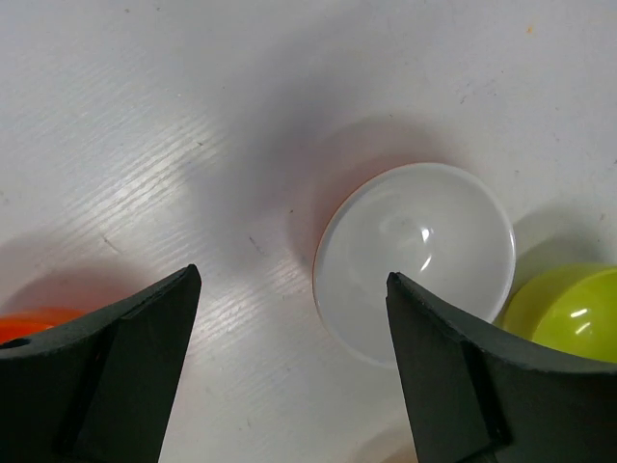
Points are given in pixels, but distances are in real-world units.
A straight line from the spot at [317, 138] to the spot at [21, 166] would be 16.4 cm long.
The spot at [113, 424] and the spot at [564, 149] are 29.9 cm apart.
Judging by eye, the spot at [564, 149] is 25.8 cm from the camera.
Of the spot at [418, 129] and the spot at [113, 424], the one sitting further away is the spot at [418, 129].
